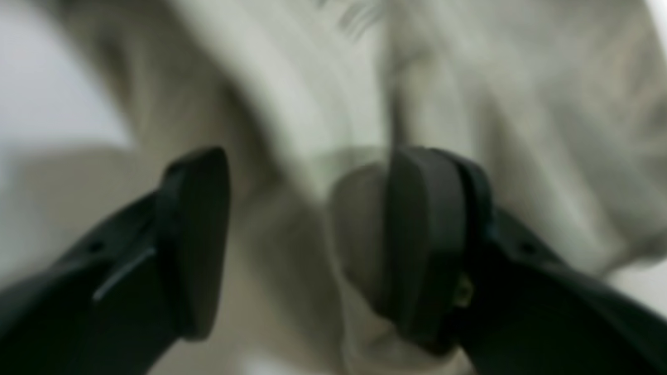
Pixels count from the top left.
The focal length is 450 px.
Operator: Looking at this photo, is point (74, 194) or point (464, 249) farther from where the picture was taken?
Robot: Point (74, 194).
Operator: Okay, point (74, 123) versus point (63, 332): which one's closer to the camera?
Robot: Point (63, 332).
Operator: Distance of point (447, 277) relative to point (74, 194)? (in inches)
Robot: About 4.1 inches.
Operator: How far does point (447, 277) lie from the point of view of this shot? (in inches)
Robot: About 3.4 inches.
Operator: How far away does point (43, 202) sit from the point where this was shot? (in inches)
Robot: About 4.8 inches.
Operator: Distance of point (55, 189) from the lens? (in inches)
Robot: About 4.9 inches.
